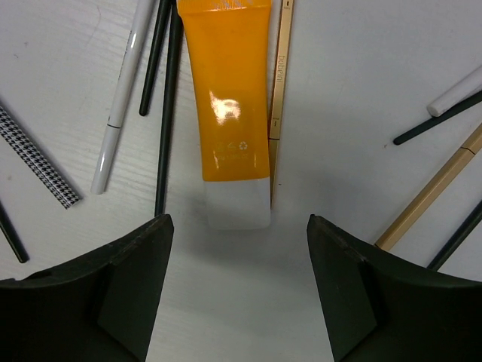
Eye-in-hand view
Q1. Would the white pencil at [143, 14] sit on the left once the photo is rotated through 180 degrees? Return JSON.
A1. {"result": "no"}

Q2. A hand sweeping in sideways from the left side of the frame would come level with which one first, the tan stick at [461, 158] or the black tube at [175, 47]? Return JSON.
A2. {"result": "the black tube"}

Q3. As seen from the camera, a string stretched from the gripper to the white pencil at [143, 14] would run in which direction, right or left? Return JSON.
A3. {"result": "left"}

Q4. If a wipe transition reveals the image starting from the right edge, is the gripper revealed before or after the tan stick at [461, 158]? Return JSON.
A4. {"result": "after"}

